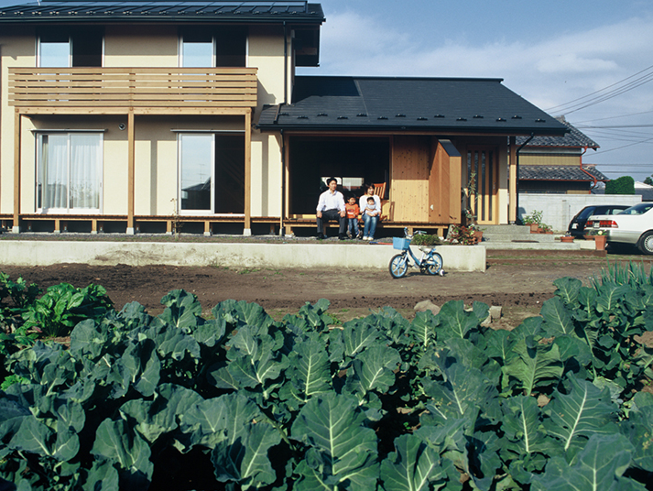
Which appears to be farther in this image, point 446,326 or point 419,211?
point 419,211

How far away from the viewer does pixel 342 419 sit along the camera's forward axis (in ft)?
4.82

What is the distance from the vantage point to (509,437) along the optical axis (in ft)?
5.40

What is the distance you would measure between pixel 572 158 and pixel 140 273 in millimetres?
29220

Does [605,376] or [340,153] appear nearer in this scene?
[605,376]

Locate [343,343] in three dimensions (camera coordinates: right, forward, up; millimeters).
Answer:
(83, 2465, -469)

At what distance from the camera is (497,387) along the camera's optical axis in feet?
7.55

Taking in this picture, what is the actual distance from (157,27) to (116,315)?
42.6 feet

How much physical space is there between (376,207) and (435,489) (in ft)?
34.8

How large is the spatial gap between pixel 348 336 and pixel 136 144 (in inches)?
509

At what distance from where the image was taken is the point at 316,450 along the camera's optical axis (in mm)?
1383

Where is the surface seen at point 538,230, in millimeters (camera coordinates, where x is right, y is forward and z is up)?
(6041, 14554, 453)

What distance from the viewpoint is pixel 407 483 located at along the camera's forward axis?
1.36m

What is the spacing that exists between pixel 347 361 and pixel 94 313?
2843mm

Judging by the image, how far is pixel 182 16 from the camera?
42.8 feet

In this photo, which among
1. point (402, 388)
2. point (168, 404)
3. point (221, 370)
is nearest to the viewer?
point (168, 404)

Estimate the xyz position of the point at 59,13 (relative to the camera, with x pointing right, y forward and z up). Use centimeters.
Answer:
(-740, 1360, 645)

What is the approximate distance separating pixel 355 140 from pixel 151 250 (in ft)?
25.3

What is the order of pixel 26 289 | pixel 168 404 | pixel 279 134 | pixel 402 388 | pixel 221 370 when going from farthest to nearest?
pixel 279 134 → pixel 26 289 → pixel 402 388 → pixel 221 370 → pixel 168 404

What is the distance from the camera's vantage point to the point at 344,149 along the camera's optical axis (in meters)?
17.7

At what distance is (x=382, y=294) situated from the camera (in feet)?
24.5

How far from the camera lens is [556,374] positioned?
6.93 ft
